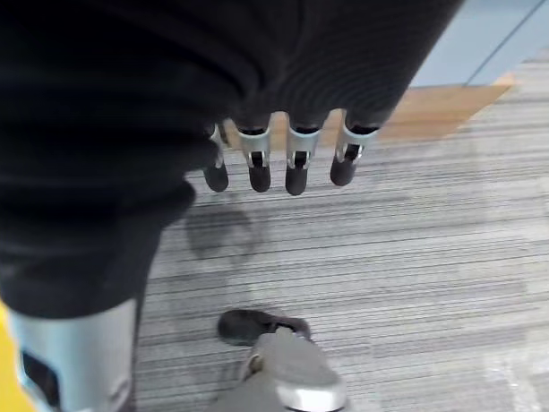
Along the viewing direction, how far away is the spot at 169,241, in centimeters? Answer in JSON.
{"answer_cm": 54.4}

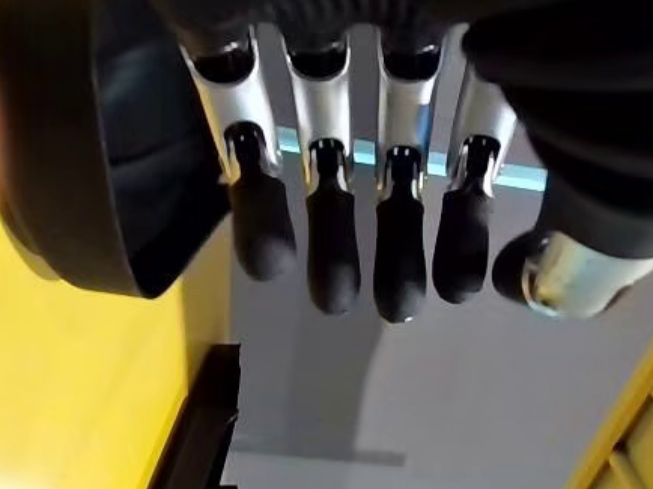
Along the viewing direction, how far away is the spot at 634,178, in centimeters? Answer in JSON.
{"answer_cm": 6.1}

